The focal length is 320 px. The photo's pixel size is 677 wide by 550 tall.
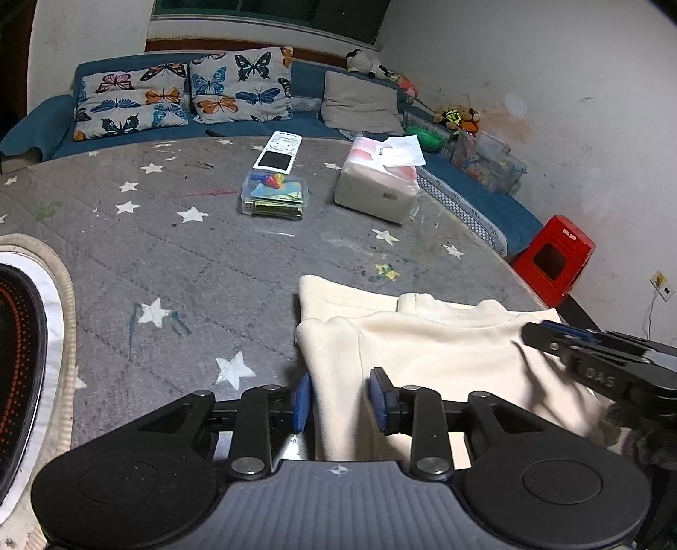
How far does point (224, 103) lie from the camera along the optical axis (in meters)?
1.461

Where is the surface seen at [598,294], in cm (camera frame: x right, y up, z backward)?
(155.6, -8.4, -143.3)

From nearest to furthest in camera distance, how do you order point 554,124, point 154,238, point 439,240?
point 154,238
point 439,240
point 554,124

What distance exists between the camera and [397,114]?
2.114 meters

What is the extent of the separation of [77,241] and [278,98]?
1.773 metres

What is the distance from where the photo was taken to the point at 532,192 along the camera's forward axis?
1.722 meters

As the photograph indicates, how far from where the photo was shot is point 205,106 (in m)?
1.425

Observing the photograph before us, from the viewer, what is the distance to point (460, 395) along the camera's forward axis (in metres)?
0.176

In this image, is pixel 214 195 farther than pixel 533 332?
Yes

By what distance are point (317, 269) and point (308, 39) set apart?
264.6 cm

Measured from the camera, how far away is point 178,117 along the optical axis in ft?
4.184

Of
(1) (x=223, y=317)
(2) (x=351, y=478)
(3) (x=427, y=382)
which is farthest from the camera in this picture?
(1) (x=223, y=317)

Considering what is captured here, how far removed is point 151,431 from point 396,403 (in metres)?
0.078

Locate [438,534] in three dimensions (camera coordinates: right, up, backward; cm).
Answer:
(1.7, -4.3, -3.8)

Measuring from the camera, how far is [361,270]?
27.8 cm

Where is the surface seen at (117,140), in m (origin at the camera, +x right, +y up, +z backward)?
(-0.972, 0.617, -1.059)

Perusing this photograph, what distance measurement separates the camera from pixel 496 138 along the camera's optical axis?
169.8 centimetres

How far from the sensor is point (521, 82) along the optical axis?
157.3 cm

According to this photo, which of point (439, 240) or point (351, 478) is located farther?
point (439, 240)

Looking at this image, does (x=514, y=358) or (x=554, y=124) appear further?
(x=554, y=124)

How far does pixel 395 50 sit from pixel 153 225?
3033 mm

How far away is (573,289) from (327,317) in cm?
199.7

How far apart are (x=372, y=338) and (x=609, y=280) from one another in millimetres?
1960
